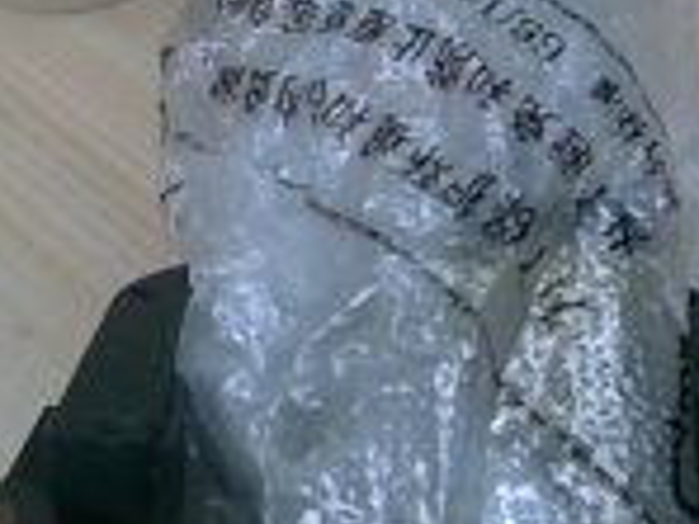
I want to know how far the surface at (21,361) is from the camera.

15 cm

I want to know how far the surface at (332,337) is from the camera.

8 cm

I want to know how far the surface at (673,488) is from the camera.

8 cm

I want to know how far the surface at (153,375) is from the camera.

8 cm

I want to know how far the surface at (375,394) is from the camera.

8 cm

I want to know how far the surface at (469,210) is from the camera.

8 cm

